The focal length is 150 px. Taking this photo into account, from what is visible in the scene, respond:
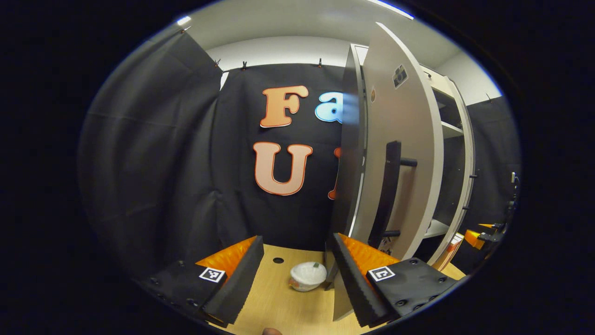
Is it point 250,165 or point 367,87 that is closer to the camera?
point 367,87

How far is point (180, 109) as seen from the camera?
53.4 centimetres

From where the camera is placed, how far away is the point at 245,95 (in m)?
0.774

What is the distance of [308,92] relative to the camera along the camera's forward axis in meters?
0.742

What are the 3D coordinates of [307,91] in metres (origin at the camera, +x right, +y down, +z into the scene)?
(0.060, -0.503, 0.742)

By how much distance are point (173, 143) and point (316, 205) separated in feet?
2.694

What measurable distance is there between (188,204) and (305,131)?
0.764 meters

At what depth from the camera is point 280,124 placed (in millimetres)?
750

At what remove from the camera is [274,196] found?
0.765 meters

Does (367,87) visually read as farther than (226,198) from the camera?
No

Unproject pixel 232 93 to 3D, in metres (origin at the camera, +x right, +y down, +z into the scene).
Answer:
(-0.408, -0.550, 0.772)

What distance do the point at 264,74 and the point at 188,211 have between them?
1037mm

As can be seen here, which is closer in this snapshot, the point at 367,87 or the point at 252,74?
the point at 367,87

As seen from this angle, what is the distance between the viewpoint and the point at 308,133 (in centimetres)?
73.6

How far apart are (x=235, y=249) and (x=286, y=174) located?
0.651 metres

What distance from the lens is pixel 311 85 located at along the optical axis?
750 mm

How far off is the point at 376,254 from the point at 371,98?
396 millimetres

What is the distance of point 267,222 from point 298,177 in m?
0.344

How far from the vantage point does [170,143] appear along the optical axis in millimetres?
512

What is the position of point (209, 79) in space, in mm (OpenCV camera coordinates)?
(-571, -667, 676)

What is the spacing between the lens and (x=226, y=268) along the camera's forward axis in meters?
0.074
